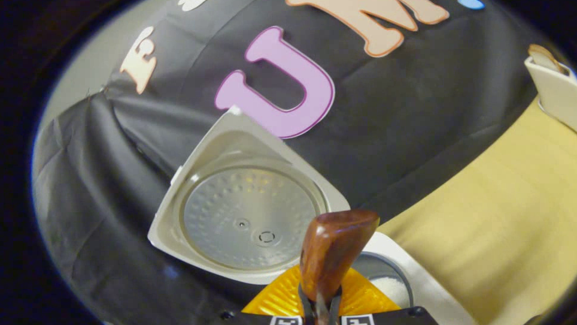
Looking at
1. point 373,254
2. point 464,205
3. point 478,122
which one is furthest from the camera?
point 478,122

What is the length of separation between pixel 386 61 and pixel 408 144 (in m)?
0.267

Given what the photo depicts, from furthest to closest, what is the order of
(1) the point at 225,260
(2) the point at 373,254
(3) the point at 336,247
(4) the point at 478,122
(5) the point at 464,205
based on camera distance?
(4) the point at 478,122 → (5) the point at 464,205 → (1) the point at 225,260 → (2) the point at 373,254 → (3) the point at 336,247

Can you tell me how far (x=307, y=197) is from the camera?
8.80 inches

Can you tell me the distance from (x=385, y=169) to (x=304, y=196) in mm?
394

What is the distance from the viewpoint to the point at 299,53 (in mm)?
408

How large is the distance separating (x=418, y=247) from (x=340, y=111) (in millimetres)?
410

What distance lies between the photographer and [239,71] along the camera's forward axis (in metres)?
0.469

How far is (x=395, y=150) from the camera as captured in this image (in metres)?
0.477

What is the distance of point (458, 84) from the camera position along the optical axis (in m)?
0.323

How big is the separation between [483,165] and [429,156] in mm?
188

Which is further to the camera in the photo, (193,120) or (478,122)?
(193,120)

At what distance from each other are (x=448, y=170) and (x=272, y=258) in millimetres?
586

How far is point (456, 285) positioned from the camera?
0.517ft

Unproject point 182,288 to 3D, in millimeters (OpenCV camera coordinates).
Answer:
(-308, 357, 348)

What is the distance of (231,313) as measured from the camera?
0.193 ft

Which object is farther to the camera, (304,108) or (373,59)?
(304,108)

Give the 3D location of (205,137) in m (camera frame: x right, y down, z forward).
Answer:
(-0.083, -0.029, 0.176)

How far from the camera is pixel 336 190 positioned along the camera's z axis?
0.228 meters

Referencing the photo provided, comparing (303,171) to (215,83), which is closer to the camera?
(303,171)

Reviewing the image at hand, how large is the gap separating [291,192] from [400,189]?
0.478m

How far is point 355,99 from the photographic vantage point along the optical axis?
1.441 feet

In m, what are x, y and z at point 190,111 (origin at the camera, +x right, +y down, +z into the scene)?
(-0.329, -0.196, 0.562)
